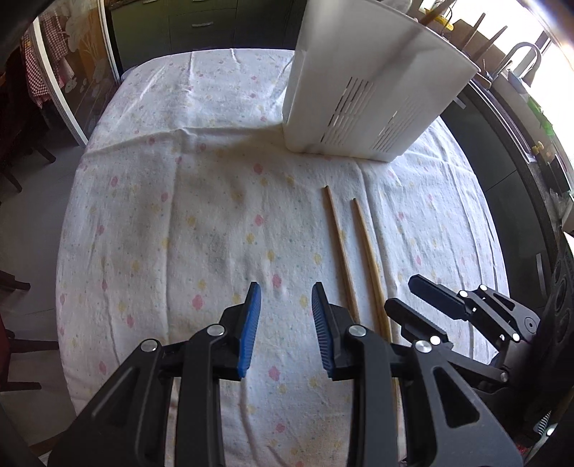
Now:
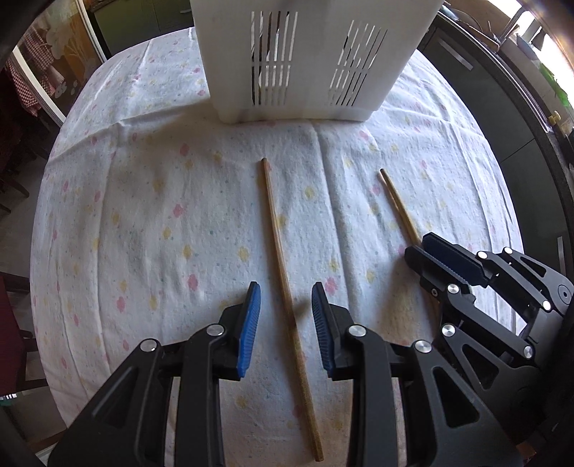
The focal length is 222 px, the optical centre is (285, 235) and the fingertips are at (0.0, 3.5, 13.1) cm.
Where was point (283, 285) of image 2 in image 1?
[348, 283]
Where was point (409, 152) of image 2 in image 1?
[421, 188]
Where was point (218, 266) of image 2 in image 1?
[298, 268]
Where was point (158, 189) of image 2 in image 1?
[237, 199]
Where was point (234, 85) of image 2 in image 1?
[312, 124]
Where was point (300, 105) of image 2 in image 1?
[353, 147]
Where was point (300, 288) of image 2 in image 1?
[358, 285]
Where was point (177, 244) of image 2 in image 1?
[261, 249]
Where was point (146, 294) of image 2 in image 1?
[228, 292]
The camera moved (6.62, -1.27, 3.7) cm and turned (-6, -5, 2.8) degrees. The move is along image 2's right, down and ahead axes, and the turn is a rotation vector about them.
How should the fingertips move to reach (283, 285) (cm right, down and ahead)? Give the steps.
Same point in image 1: (348, 283)
Lens distortion: small
With the camera's turn undone = (348, 283) rotated by (6, 5, -2.8) degrees = (370, 257)
Parallax in x = 370 - 283 = 87 px
Pixels from centre = 370 - 285 = 85 px
Depth = (focal length · move right - pixels from centre · move ahead) / parallax = (222 · 6.62 - 85 · 3.7) / 87 = (1469.64 - 314.5) / 87 = 1155.14 / 87 = 13.3 cm
Right of the camera = (x - centre x) · depth / focal length = (283 - 285) · 13.3 / 222 = -0.1 cm
Down from the camera = (y - centre y) · depth / focal length = (285 - 235) · 13.3 / 222 = 3.0 cm
Offset = (right, down, depth) - fingertips = (-0.1, 3.0, 13.3) - (0.0, 3.5, 13.1) = (-0.1, -0.5, 0.2) cm
Is that point where the fingertips would close? yes
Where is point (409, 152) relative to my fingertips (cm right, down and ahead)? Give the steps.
Same point in image 1: (421, 188)
Lens distortion: too large to triangulate
Depth by eye ≈ 16.7 cm
Right of the camera ≈ 11.3 cm
Down from the camera ≈ -7.5 cm
Offset = (right, down, depth) - fingertips = (11.3, -7.5, 16.7) - (0.0, 3.5, 13.1) = (11.3, -11.0, 3.6) cm
Is that point where the fingertips would close? no
